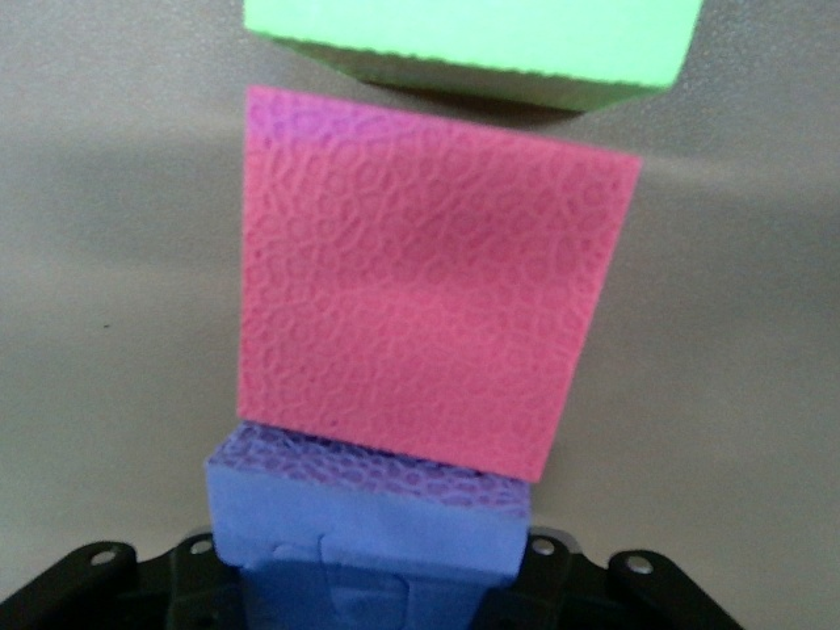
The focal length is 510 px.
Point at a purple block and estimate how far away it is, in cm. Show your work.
Location: (369, 532)
Edge pixels: (212, 518), (511, 582)
Size in the image = sqrt((511 - 212)^2 + (582 - 518)^2) = 306 px
True size: about 5.8 cm
Depth = focal length * true size / size in the image = 510 * 5.8 / 306 = 9.7 cm
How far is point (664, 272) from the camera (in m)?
0.137
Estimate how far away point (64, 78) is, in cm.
13.5
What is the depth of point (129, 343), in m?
0.164
